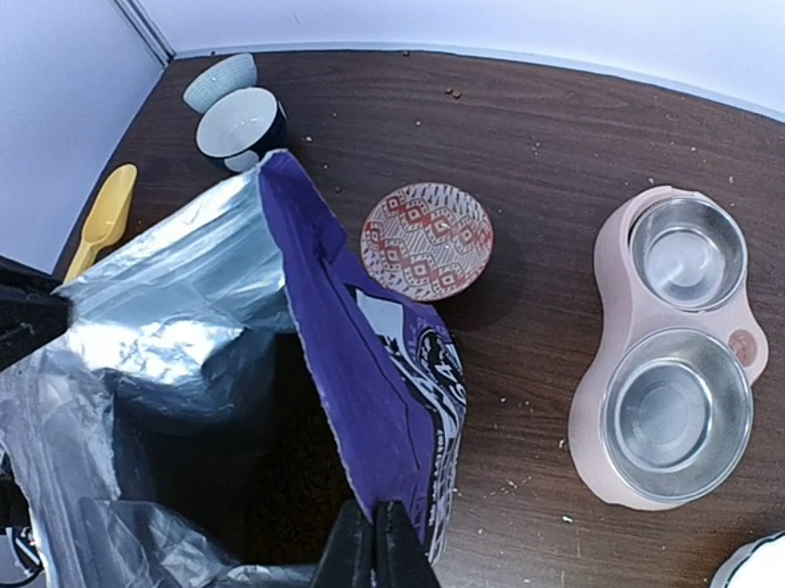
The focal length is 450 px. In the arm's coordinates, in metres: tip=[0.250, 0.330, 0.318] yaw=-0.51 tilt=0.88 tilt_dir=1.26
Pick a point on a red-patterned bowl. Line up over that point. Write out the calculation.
Red-patterned bowl: at (427, 240)
Spot straight below the gripper: (457, 484)
Error right in the picture ≈ -0.011 m
Error up in the picture ≈ 0.230 m
Picture right, in the arm's axes = (cos(yaw), sin(yaw)) = (cos(-0.51), sin(-0.51)) = (0.873, -0.488)
Picture up, in the arm's axes = (-sin(yaw), cos(yaw)) = (0.488, 0.873)
Move = error right × picture right + error up × picture up = -0.011 × (0.873, -0.488) + 0.230 × (0.488, 0.873) = (0.103, 0.206) m
New position = tip + move = (0.250, 0.330) + (0.103, 0.206) = (0.353, 0.536) m
Distance to move = √(0.103² + 0.206²) = 0.230 m
Already lined up (within 0.02 m)? 0.230 ≥ 0.02, so no
